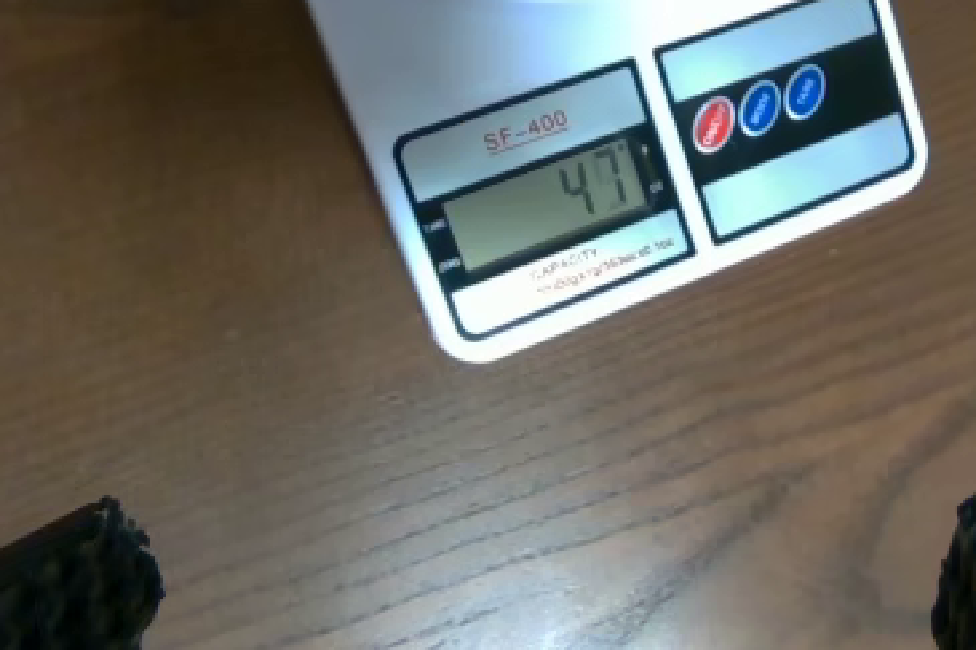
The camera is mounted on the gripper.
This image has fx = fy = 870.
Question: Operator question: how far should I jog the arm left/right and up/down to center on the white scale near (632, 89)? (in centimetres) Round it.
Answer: right by 2 cm; up by 1 cm

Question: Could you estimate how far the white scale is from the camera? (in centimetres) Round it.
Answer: 23 cm

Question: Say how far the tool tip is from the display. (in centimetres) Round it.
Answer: 14 cm

